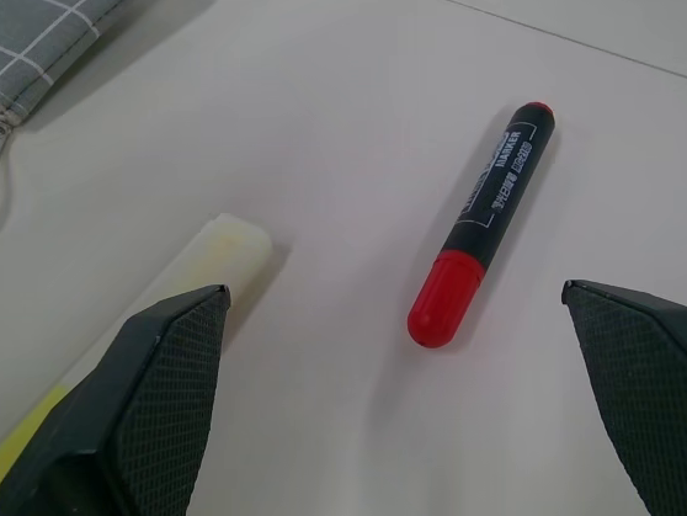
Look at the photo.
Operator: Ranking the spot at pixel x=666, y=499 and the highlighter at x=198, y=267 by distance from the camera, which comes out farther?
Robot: the highlighter at x=198, y=267
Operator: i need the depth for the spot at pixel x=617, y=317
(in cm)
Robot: roughly 8.3 cm
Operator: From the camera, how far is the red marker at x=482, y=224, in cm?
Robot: roughly 18.3 cm
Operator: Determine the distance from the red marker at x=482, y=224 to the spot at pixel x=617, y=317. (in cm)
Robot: roughly 10.3 cm
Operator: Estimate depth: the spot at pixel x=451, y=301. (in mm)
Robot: roughly 168 mm
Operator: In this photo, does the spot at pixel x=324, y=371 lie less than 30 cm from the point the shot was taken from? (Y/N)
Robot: Y
